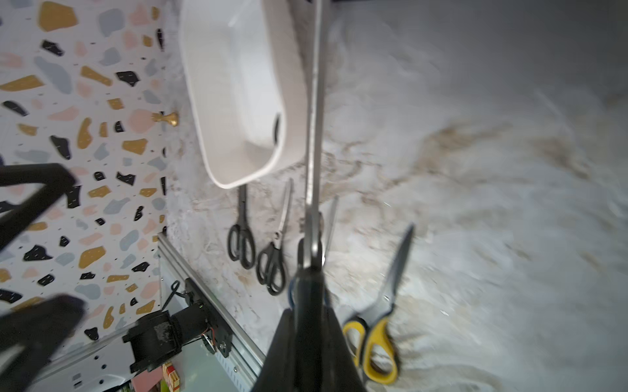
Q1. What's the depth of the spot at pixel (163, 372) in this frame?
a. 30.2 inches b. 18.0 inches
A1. a.

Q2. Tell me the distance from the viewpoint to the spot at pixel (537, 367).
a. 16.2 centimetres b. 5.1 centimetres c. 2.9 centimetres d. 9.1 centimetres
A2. a.

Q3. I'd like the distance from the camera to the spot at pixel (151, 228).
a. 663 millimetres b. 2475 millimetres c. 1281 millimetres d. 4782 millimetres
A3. a.

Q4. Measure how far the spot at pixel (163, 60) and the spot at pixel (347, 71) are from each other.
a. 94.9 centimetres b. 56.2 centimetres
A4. b.

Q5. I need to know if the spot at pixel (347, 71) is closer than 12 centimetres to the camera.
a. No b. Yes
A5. a.

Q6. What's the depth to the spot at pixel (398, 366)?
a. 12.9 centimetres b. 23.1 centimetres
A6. b.

